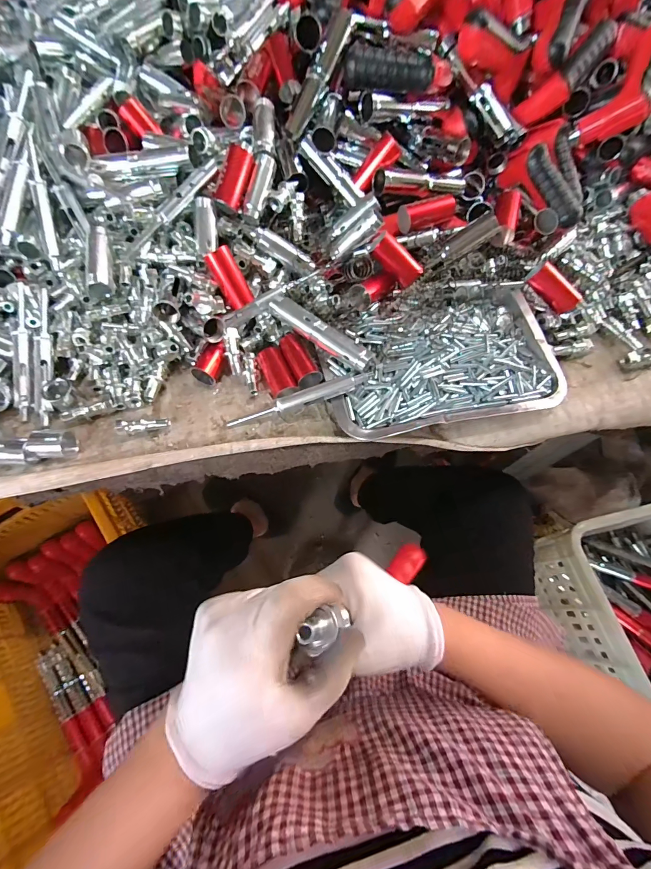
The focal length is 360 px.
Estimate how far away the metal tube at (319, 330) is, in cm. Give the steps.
Endpoints: (271, 301), (368, 366)
Real size ≈ 12.9 cm
Size in pixels = √((368 − 271)² + (366 − 301)²) = 117 px
Distance from the camera = focal length × real size ÷ size in pixels = 360 × 12.9 ÷ 117 = 39.7 cm
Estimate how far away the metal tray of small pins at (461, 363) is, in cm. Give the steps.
Endpoints: (329, 401), (557, 360)
Real size ≈ 26.1 cm
Size in pixels = √((557 − 329)² + (401 − 360)²) = 232 px
Distance from the camera = focal length × real size ÷ size in pixels = 360 × 26.1 ÷ 232 = 40.5 cm
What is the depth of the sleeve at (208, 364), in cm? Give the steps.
Endpoints: (221, 342), (201, 382)
Real size ≈ 5.2 cm
Size in pixels = √((221 − 201)² + (382 − 342)²) = 45 px
Distance from the camera = focal length × real size ÷ size in pixels = 360 × 5.2 ÷ 45 = 41.6 cm
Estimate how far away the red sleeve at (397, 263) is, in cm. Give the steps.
Endpoints: (380, 235), (419, 277)
Real size ≈ 6.5 cm
Size in pixels = √((419 − 380)² + (277 − 235)²) = 57 px
Distance from the camera = focal length × real size ÷ size in pixels = 360 × 6.5 ÷ 57 = 41.1 cm
